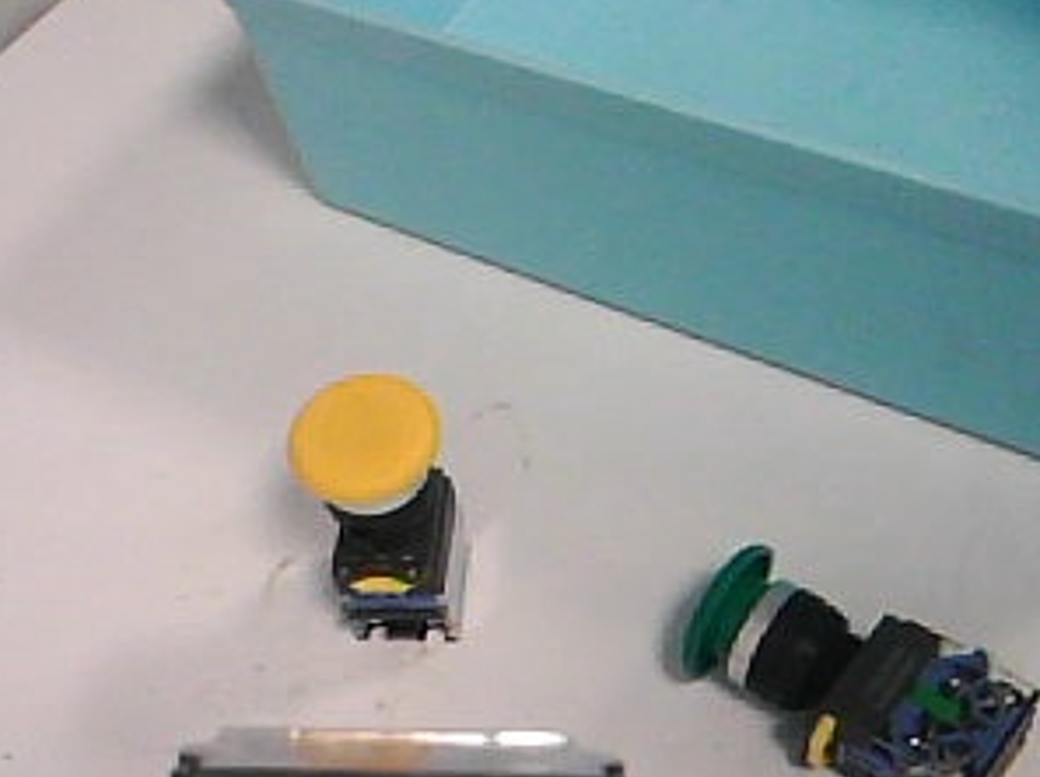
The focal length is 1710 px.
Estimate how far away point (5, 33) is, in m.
0.633
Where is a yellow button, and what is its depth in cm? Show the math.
Pixel: (369, 435)
Edges: (288, 444), (435, 444)
Size in pixels = 435 − 288 = 147 px
True size ≈ 3.6 cm
Depth = focal length × true size ÷ size in pixels = 1710 × 3.6 ÷ 147 = 41.9 cm
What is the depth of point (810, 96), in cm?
54.9
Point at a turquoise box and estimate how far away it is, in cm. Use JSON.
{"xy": [943, 36], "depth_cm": 55.5}
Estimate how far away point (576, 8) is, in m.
0.597
